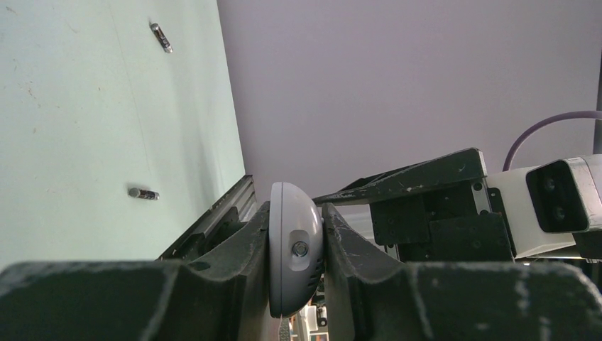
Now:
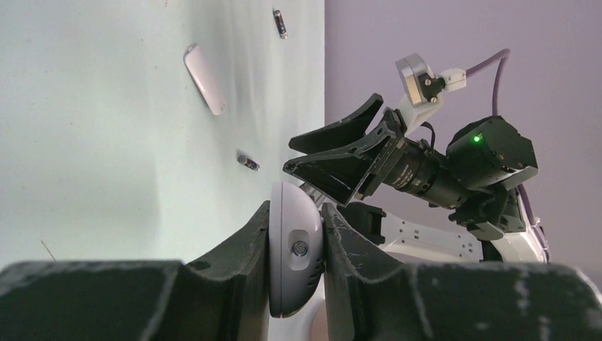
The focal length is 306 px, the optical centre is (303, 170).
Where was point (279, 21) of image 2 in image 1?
[159, 35]
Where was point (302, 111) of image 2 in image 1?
[208, 126]
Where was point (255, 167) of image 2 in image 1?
[153, 196]
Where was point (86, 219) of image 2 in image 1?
out of view
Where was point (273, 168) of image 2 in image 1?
[179, 190]
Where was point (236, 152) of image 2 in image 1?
[124, 186]
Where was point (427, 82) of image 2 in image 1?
moved
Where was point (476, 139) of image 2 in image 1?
moved
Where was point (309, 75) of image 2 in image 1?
[210, 85]
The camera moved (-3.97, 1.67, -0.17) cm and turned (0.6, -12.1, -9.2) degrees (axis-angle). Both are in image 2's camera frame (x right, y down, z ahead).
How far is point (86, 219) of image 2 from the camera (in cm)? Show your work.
Match in image 1: out of view, so can't triangulate
Depth ≈ 17.5 cm
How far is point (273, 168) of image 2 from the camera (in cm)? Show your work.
Match in image 1: (179, 190)
Lens distortion: small
With the camera's turn undone = (179, 190) rotated by (-0.6, 12.1, 9.2) degrees = (247, 178)
Shift in x = 247 - 273 = -26 px
Pixels from centre = 247 - 303 = -56 px
Depth = (focal length · move right - pixels from centre · move ahead) / shift = (306 · (-3.97) - (-56) · (-0.17)) / (-26) = (-1214.82 - 9.52) / (-26) = -1224.34 / (-26) = 47.1 cm
